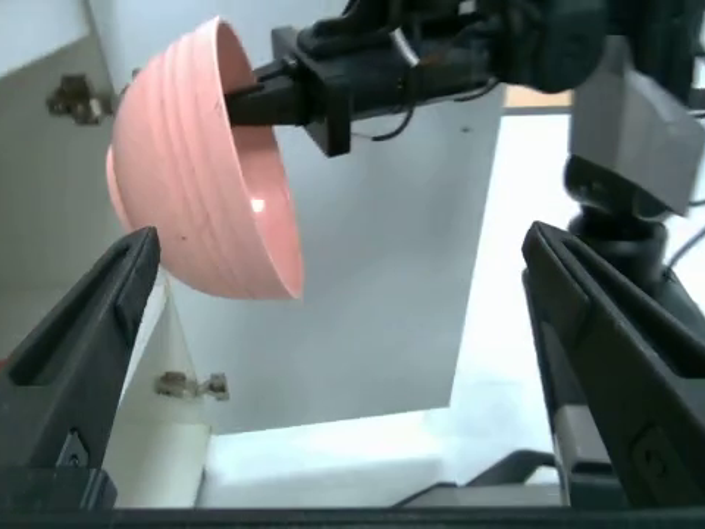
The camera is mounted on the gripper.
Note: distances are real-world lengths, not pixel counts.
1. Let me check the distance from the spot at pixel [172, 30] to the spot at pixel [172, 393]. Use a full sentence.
The spot at pixel [172, 393] lies at a distance from the spot at pixel [172, 30] of about 446 millimeters.
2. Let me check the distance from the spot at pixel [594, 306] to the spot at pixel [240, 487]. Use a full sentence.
The spot at pixel [240, 487] lies at a distance from the spot at pixel [594, 306] of about 738 millimeters.
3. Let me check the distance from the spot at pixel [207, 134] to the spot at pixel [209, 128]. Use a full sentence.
The spot at pixel [209, 128] lies at a distance from the spot at pixel [207, 134] of about 3 millimeters.
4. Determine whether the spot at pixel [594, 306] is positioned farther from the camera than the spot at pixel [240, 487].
no
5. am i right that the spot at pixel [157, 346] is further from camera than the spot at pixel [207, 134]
yes
